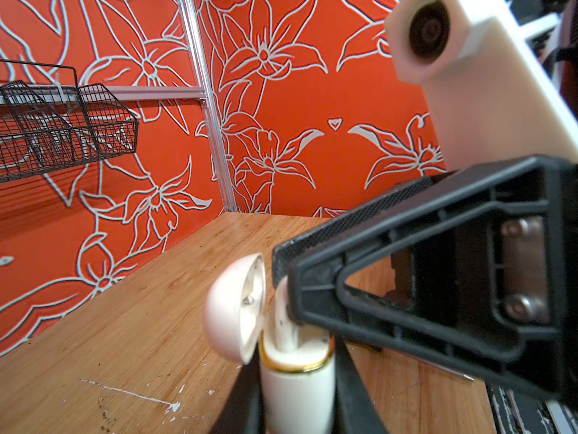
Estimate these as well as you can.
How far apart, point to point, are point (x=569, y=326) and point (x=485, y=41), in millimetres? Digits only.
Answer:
91
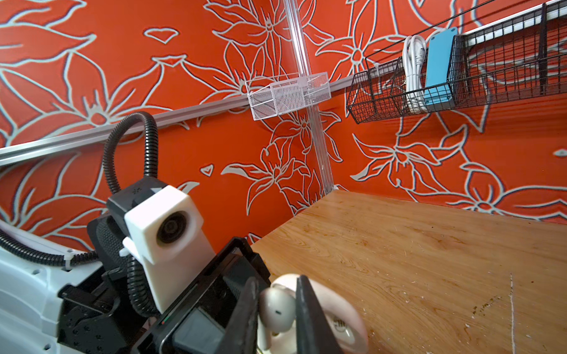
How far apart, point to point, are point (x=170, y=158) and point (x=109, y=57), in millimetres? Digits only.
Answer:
264
